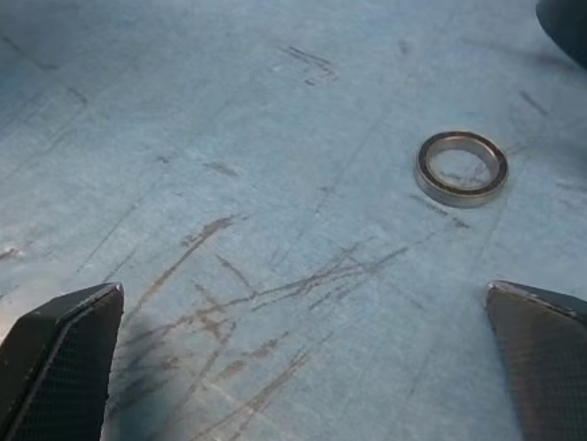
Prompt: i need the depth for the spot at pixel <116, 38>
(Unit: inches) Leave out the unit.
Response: 6.3

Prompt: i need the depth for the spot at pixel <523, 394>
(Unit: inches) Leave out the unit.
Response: 3.5

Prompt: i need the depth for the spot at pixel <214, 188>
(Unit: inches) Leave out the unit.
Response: 5.1

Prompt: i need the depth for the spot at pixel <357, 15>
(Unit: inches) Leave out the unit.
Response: 6.6

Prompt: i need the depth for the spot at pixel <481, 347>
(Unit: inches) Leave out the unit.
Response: 4.2

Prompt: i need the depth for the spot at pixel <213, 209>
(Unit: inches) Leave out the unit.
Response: 4.9

